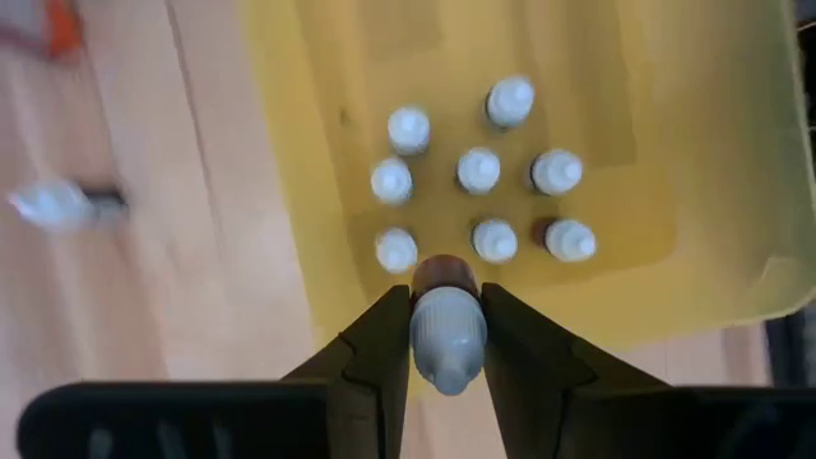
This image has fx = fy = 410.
Reading the image from its top edge downward, does the white cap located at (x=449, y=327) come before the white-capped bottle located at (x=480, y=165)?
a) no
b) yes
Answer: a)
If a depth map placed the white cap located at (x=449, y=327) at the distance where the white-capped bottle located at (x=480, y=165) really is, would the mapped distance for the white cap located at (x=449, y=327) be too high or too low?
a) too high
b) too low
Answer: a)
Taking the top-left corner as the origin, which would have the maximum y pixel coordinate, the white-capped bottle located at (x=480, y=165) or the white cap located at (x=449, y=327)?
a) the white cap
b) the white-capped bottle
Answer: a)
If the white-capped bottle located at (x=480, y=165) and the white cap located at (x=449, y=327) were slid sideways until both sat on one line of sight from the camera, which would be hidden behind the other, the white-capped bottle located at (x=480, y=165) or the white cap located at (x=449, y=327)?
a) the white-capped bottle
b) the white cap
Answer: a)
